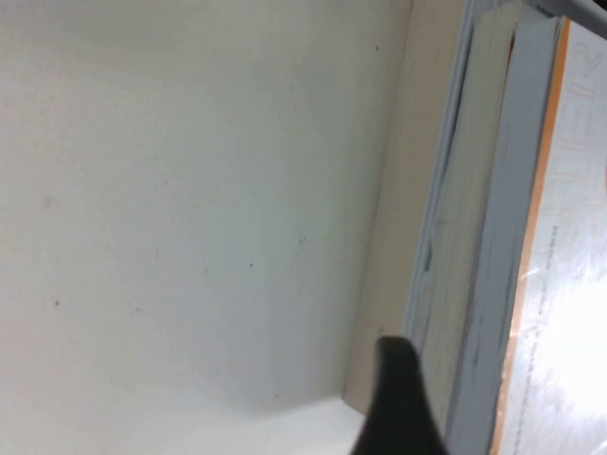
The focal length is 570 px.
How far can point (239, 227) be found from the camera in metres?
0.21

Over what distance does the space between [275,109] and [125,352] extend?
100 millimetres

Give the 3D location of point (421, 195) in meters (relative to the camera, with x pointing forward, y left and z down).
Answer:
(0.229, -0.049, -0.016)

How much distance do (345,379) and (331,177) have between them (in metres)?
0.09

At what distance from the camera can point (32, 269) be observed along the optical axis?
0.16 metres

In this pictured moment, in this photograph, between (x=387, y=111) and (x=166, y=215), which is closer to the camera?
(x=166, y=215)

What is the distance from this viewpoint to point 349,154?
0.793ft

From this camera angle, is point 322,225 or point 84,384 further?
point 322,225

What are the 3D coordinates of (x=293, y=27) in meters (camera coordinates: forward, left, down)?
(0.214, 0.002, -0.077)

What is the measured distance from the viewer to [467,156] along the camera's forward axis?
0.22 metres

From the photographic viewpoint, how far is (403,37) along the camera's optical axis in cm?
25.4

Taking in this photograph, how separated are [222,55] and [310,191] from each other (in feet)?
0.21

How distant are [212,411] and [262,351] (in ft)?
0.09

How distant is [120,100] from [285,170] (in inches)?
2.70

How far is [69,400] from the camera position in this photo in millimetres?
173

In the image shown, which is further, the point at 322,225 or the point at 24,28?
the point at 322,225

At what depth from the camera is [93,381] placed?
0.18 meters

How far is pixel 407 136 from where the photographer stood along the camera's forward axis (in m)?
0.24

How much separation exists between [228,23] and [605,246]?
0.18 m

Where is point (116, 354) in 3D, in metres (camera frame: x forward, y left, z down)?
(0.181, 0.058, 0.038)

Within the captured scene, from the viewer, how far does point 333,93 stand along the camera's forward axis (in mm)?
232
